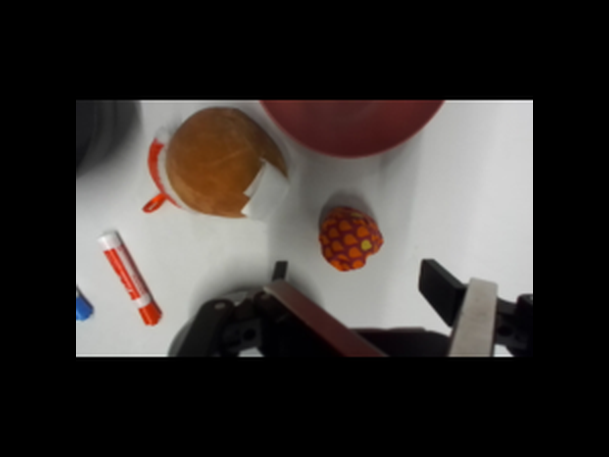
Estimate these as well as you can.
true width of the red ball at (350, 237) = 57 mm
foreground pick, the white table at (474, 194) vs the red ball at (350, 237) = the red ball
